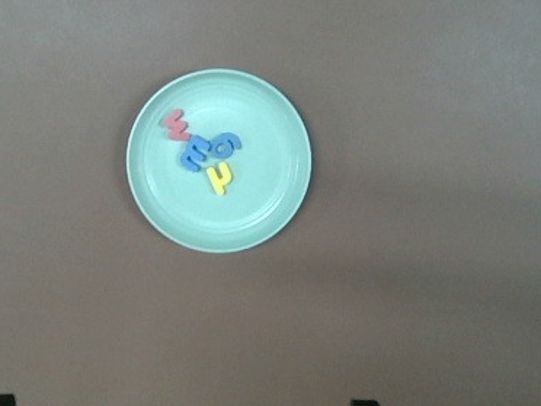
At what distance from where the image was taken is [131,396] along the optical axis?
68.6cm

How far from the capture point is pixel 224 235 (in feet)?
2.10

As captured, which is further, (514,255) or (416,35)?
(514,255)

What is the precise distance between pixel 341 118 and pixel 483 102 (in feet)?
0.51

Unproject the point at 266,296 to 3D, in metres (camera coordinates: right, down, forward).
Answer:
(-0.005, 0.110, 0.670)

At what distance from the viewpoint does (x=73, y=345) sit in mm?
666

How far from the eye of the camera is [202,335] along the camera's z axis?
26.57 inches

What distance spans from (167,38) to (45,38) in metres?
0.13

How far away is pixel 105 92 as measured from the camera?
0.61 meters

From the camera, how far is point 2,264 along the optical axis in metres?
0.64

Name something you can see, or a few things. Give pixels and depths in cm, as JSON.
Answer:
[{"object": "green plate", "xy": [274, 200], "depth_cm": 63.8}]

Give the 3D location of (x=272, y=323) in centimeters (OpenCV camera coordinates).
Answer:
(0.2, 14.5, 67.7)

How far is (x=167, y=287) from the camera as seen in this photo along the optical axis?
65.9 cm

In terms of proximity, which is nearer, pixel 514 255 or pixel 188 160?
pixel 188 160

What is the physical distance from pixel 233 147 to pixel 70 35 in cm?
21.3

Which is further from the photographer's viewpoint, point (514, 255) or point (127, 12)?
point (514, 255)

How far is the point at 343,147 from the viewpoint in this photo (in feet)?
2.09

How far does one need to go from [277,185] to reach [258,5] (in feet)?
0.64
